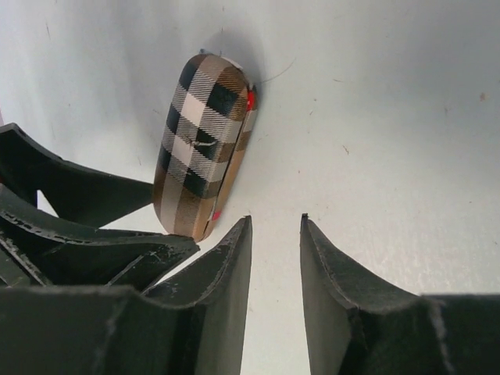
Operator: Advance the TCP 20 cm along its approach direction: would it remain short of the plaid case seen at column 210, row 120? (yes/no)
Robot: No.
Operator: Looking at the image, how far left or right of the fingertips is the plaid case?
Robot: Left by 4.3 cm.
